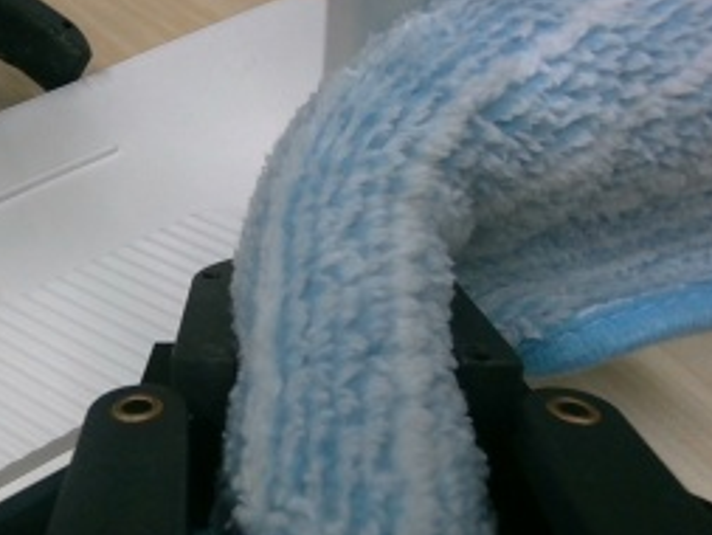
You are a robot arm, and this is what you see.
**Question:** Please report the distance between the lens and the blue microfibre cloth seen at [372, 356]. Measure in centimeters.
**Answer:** It's about 7.1 centimeters away.

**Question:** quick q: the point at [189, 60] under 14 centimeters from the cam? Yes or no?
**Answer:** No

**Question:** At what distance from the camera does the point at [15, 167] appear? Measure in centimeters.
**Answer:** The depth is 16.2 centimeters.

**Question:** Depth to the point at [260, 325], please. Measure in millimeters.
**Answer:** The depth is 75 millimeters.

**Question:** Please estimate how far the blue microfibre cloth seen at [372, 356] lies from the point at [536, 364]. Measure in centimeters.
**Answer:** Around 4.9 centimeters.

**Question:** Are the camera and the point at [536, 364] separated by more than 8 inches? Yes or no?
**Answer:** No

